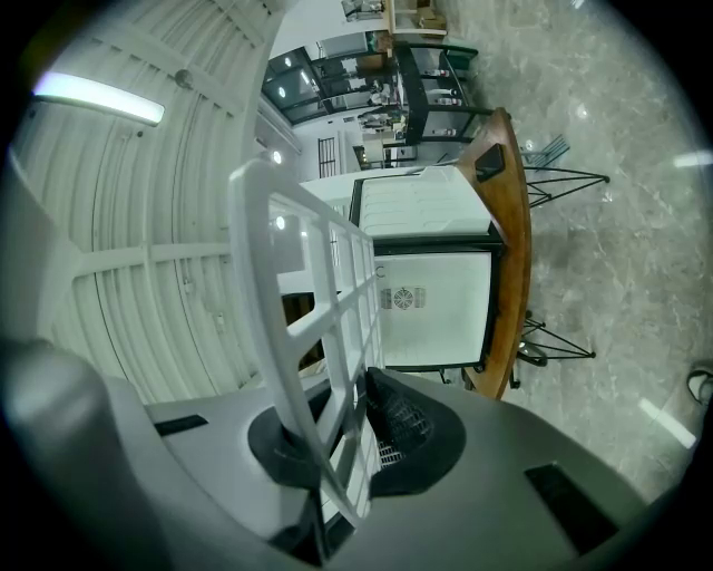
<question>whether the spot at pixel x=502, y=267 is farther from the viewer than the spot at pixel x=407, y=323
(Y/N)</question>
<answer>N</answer>
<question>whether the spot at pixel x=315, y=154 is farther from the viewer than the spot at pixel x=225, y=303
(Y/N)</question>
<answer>Y</answer>
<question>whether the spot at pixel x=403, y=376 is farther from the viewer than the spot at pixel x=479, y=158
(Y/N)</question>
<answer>N</answer>
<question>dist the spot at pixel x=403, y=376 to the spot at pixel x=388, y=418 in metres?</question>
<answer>0.026</answer>
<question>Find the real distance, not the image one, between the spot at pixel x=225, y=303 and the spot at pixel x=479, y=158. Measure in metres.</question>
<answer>2.301</answer>
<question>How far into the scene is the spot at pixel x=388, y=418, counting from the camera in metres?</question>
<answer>0.077</answer>
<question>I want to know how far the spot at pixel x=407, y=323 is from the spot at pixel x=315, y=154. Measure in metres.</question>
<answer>6.300</answer>
